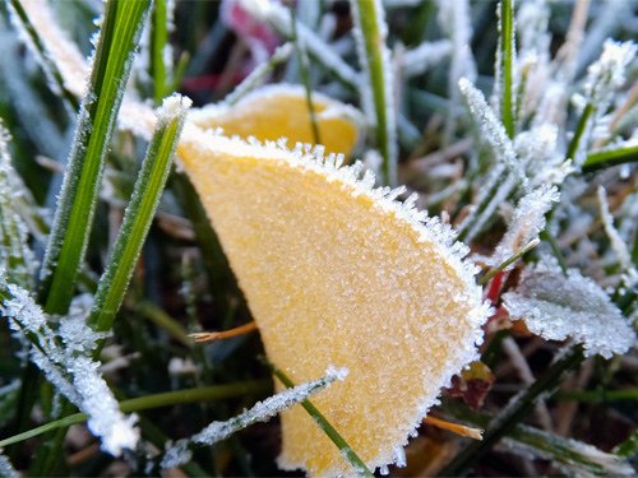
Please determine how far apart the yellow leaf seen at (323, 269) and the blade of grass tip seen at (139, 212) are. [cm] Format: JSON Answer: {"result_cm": 2.4}
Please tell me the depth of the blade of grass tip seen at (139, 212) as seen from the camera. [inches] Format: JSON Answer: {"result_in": 5.3}
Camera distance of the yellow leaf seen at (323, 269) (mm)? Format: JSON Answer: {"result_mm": 139}
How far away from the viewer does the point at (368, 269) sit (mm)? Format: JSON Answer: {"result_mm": 134}
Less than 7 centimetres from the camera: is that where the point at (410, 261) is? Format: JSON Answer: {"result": false}
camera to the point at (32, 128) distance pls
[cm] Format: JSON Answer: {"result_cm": 20.2}
